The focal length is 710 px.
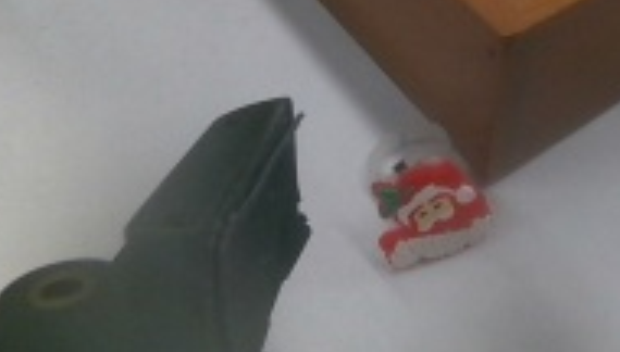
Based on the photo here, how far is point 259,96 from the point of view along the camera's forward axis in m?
0.19

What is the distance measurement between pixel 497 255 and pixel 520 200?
1.5cm

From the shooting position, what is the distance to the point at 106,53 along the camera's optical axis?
8.04 inches

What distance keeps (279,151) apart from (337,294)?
0.07 metres

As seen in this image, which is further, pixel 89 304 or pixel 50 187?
pixel 50 187

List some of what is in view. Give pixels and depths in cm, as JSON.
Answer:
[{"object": "Santa charm", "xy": [429, 203], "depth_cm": 14.4}]

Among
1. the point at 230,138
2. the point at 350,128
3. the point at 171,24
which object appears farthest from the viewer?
the point at 171,24

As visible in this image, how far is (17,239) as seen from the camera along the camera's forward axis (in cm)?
17.5

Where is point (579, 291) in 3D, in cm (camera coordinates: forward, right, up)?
(14.5, 5.7, -2.5)

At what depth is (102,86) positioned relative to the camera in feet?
0.65

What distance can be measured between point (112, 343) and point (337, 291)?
0.311 feet

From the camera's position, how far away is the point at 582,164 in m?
0.16

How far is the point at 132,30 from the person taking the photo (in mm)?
208

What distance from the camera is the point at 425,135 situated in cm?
17.2

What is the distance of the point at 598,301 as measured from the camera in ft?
0.47

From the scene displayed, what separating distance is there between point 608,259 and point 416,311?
43mm

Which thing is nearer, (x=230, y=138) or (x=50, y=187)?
(x=230, y=138)

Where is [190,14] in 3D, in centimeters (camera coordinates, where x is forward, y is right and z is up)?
(20.8, -3.3, 4.7)
